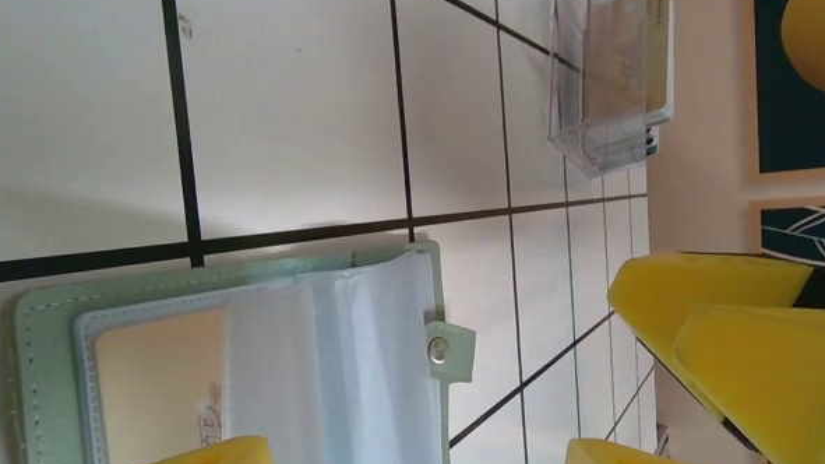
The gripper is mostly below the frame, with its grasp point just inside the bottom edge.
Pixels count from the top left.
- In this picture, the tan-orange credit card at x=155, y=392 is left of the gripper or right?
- Left.
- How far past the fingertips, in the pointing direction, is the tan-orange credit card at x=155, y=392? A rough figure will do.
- About 3 cm along the axis.
